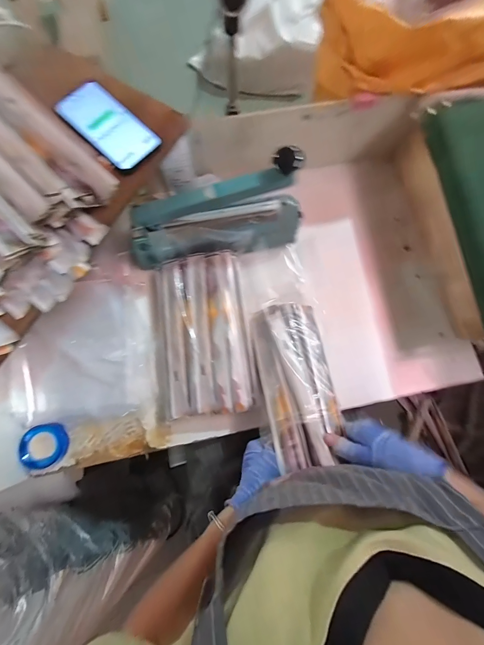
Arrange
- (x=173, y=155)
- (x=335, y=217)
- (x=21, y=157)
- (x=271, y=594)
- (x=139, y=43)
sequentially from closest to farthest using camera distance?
(x=271, y=594)
(x=21, y=157)
(x=173, y=155)
(x=335, y=217)
(x=139, y=43)

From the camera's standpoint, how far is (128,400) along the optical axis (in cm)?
50.0

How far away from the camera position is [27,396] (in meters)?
0.488

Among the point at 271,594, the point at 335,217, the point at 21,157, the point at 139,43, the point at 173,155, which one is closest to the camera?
the point at 271,594

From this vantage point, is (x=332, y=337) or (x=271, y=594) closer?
(x=271, y=594)

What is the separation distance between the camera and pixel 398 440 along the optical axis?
37.2cm

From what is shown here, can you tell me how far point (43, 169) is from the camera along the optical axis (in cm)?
38.7

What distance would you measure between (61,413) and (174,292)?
0.283 meters

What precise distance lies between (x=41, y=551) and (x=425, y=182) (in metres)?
0.985

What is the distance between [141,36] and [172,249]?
1.495m

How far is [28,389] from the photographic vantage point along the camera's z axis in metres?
0.490

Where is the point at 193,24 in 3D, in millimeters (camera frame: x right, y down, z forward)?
(-217, -1332, 1289)

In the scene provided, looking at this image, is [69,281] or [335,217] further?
[335,217]

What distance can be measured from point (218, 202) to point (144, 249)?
0.506ft

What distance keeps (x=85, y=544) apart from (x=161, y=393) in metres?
0.382

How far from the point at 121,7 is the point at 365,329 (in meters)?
1.777

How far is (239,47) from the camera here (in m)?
1.201

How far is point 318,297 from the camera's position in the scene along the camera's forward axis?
538mm

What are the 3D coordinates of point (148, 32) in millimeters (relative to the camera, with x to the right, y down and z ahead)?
(-432, -1343, 1334)

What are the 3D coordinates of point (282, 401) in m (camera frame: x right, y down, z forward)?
(0.060, 0.118, 0.429)

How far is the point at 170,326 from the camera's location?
504 mm

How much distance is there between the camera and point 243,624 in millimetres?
173

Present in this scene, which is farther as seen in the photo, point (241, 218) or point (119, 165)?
point (241, 218)
